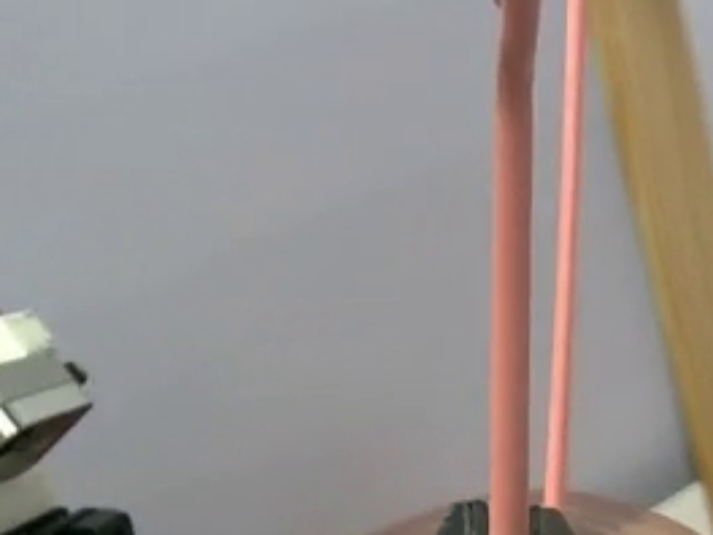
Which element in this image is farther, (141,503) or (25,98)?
(141,503)

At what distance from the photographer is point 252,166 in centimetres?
84.3

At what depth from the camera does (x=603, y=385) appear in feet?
3.366

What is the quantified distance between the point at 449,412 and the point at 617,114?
499 mm

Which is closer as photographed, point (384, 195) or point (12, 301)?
point (12, 301)

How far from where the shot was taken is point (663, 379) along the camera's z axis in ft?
3.467

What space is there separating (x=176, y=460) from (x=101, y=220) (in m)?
0.194

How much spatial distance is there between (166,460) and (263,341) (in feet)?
0.392

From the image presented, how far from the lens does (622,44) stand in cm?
48.1

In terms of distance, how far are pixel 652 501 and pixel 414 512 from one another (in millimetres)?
290

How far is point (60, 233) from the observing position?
79.2 cm

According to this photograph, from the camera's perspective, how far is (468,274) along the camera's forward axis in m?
0.938

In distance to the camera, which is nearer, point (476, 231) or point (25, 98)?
point (25, 98)

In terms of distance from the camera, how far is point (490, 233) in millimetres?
941

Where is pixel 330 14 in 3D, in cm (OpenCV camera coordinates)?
(-1.6, -19.2, 85.3)

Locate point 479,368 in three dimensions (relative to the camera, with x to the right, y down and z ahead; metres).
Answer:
(0.112, 0.092, 0.956)

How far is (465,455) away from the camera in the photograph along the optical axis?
96.3 cm
